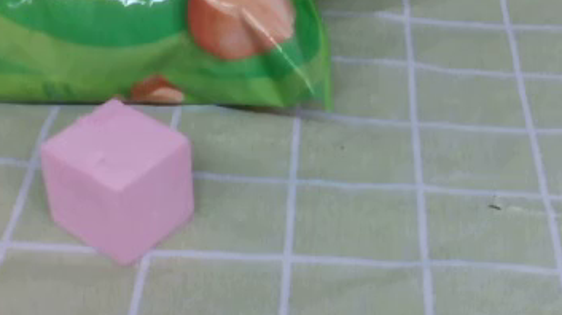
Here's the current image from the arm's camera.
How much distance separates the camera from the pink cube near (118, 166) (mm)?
309 millimeters
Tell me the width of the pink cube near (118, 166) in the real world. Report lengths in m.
0.054 meters
